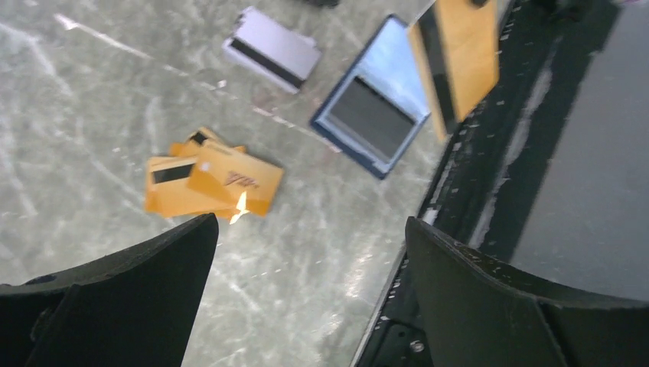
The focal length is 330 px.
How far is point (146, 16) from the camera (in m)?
0.342
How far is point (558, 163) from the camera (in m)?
0.394
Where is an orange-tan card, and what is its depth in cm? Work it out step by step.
Position in the image: (230, 173)
Edge pixels: (195, 162), (274, 195)
Size in pixels = sqrt((274 - 195)^2 + (195 - 162)^2) = 86 px
Actual size: about 8.7 cm
Depth = focal length * actual size / size in pixels = 330 * 8.7 / 86 = 33.4 cm
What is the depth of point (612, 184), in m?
0.403
